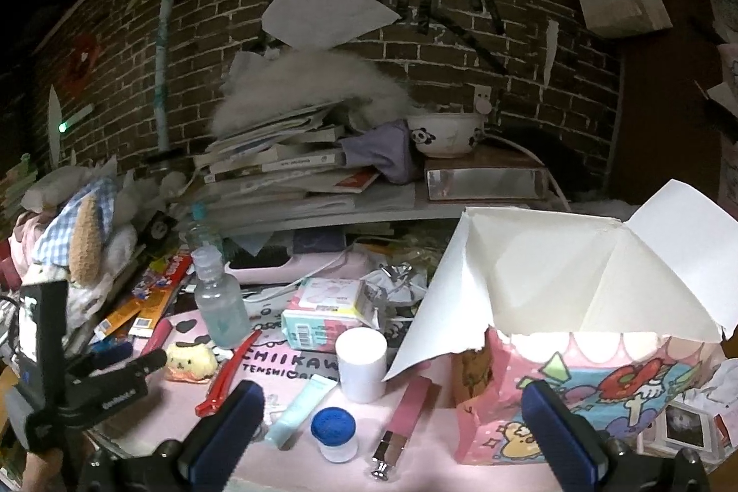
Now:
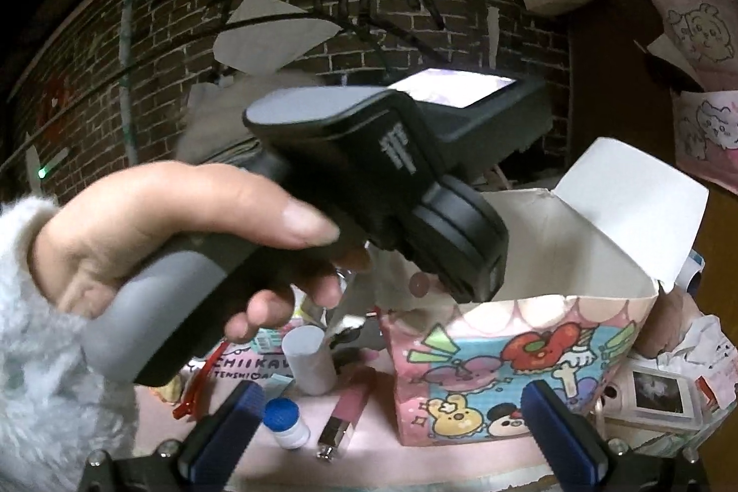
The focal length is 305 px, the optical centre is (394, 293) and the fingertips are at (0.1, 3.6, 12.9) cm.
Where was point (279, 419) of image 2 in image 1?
[333, 431]
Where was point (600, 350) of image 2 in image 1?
[669, 384]
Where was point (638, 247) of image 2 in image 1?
[705, 292]
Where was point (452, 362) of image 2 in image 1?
[558, 390]
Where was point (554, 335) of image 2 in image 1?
[643, 369]
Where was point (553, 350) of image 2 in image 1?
[637, 382]
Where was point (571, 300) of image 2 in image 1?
[664, 338]
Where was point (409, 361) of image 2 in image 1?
[518, 387]
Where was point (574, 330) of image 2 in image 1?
[657, 365]
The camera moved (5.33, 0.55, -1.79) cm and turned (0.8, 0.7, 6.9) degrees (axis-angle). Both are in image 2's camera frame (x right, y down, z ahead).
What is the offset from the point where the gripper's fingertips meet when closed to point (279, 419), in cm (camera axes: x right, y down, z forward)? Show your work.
Same point in image 1: (333, 431)
Lens distortion: too large to triangulate
Depth ≈ 20.2 cm
Right of the camera ≈ -8.6 cm
Down from the camera ≈ 9.4 cm
From the fingertips = (right, down, depth) - fingertips = (-8.6, 9.4, 20.2) - (0.1, 3.6, 12.9) = (-8.7, 5.8, 7.3) cm
Is that point where the fingertips would close? no
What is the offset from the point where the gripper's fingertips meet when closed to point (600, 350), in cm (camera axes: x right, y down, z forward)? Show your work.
Same point in image 1: (669, 384)
Lens distortion: too large to triangulate
Depth ≈ 14.0 cm
Right of the camera ≈ 11.5 cm
Down from the camera ≈ 3.2 cm
From the fingertips = (right, down, depth) - fingertips = (11.5, 3.2, 14.0) - (0.1, 3.6, 12.9) = (11.4, -0.4, 1.1) cm
Is that point where the fingertips would close? no
